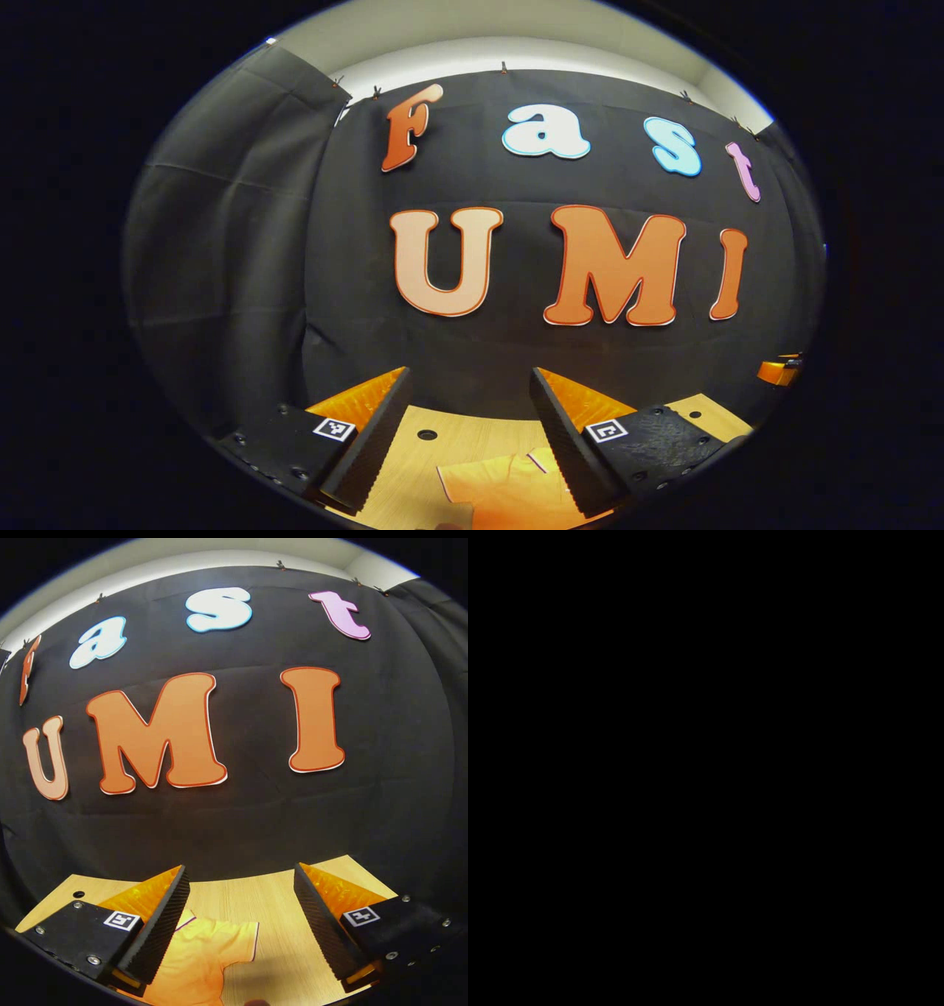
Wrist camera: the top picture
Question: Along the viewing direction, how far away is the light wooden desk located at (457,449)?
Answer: 45.1 cm, roughly.

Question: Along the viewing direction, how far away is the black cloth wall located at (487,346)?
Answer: 59.2 cm, roughly.

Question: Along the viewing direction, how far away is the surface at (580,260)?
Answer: 50.9 cm, roughly.

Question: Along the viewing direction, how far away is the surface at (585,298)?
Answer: 50.8 cm, roughly.

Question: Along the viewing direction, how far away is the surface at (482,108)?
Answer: 58.9 cm, roughly.

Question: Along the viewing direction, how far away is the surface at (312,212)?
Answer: 64.3 cm, roughly.

